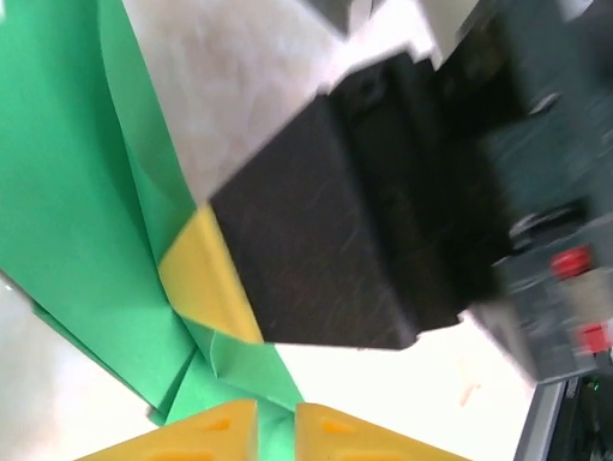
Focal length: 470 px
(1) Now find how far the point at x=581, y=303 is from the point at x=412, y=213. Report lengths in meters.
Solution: Somewhere around 0.035 meters.
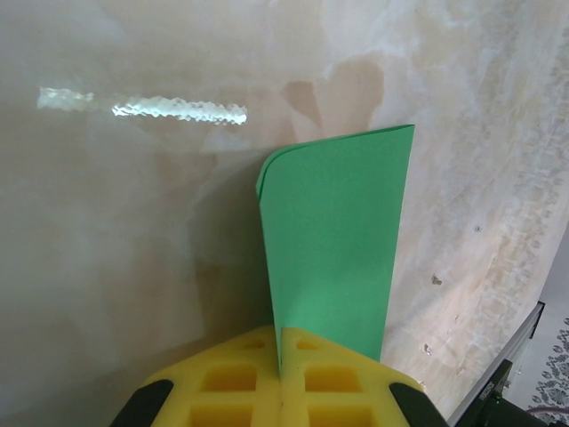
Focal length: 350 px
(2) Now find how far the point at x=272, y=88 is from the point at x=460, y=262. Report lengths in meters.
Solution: Somewhere around 0.182 meters.
